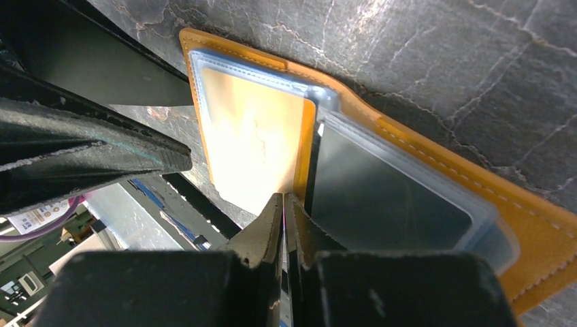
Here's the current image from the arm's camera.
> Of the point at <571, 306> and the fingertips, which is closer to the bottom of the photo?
The point at <571, 306>.
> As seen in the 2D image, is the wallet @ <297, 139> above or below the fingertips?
Above.
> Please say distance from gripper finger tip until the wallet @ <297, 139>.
4.2 centimeters.
